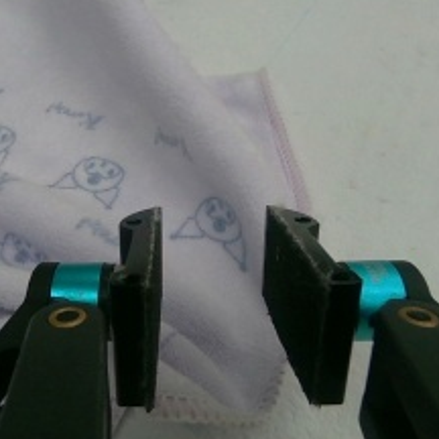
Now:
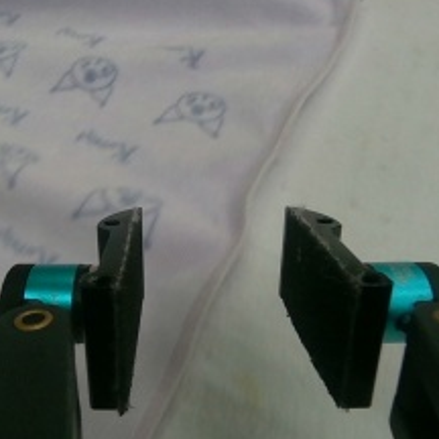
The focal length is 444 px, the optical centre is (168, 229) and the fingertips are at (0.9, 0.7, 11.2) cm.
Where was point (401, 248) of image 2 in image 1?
[394, 227]
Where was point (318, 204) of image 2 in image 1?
[320, 185]
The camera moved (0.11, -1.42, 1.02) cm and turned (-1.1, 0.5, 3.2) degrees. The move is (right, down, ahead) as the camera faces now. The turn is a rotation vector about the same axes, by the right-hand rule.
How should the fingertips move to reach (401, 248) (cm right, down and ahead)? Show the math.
Same point in image 1: (394, 227)
Lens distortion: small
Without the rotation = (394, 227) rotated by (1.1, -0.5, -3.2) degrees = (389, 206)
Parallax in y = 206 - 248 = -42 px
Pixels from centre = 206 - 229 = -23 px
Depth = (focal length * move down - pixels from centre * move ahead) / parallax = (444 * (-1.42) - (-23) * 1.02) / (-42) = (-630.48 - (-23.46)) / (-42) = -607.02 / (-42) = 14.5 cm
Right of the camera = (x - centre x) * depth / focal length = (401 - 168) * 14.5 / 444 = 7.6 cm
Down from the camera = (y - centre y) * depth / focal length = (248 - 229) * 14.5 / 444 = 0.6 cm
Offset = (right, down, depth) - fingertips = (7.6, 0.6, 14.5) - (0.9, 0.7, 11.2) = (6.7, -0.1, 3.3) cm
Would closing now pinch that exact spot? no
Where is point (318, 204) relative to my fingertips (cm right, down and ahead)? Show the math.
Same point in image 1: (320, 185)
Lens distortion: small
Without the rotation = (320, 185) rotated by (1.1, -0.5, -3.2) degrees = (313, 168)
Parallax in y = 168 - 204 = -36 px
Pixels from centre = 168 - 229 = -61 px
Depth = (focal length * move down - pixels from centre * move ahead) / parallax = (444 * (-1.42) - (-61) * 1.02) / (-36) = (-630.48 - (-62.22)) / (-36) = -568.26 / (-36) = 15.8 cm
Right of the camera = (x - centre x) * depth / focal length = (318 - 168) * 15.8 / 444 = 5.3 cm
Down from the camera = (y - centre y) * depth / focal length = (204 - 229) * 15.8 / 444 = -0.9 cm
Offset = (right, down, depth) - fingertips = (5.3, -0.9, 15.8) - (0.9, 0.7, 11.2) = (4.4, -1.6, 4.6) cm
Would closing now pinch that exact spot? no
